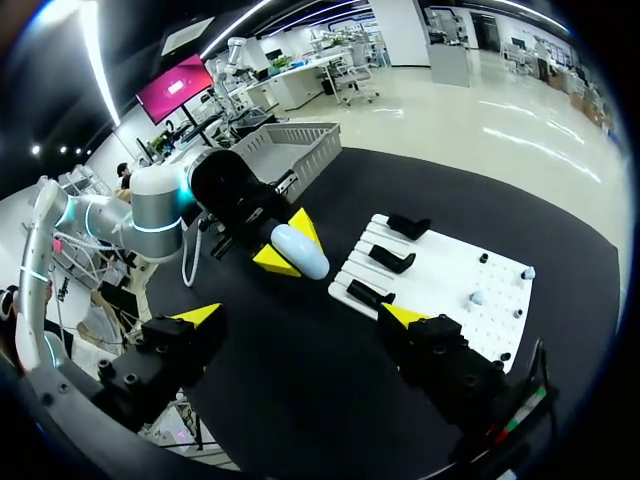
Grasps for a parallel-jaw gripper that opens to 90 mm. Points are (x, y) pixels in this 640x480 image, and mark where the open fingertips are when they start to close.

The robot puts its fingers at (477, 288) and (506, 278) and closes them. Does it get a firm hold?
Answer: No

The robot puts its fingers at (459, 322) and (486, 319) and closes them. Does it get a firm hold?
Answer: No

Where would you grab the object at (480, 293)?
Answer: [[463, 293], [480, 314]]

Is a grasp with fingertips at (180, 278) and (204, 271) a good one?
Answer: Yes

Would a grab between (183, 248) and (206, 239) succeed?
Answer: No

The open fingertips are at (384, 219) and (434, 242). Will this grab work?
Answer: Yes

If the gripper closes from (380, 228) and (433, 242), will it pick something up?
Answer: Yes

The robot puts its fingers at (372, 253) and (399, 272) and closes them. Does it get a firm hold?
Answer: No

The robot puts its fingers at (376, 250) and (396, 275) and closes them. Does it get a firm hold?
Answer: No

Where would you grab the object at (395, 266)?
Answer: [[385, 276], [397, 251]]

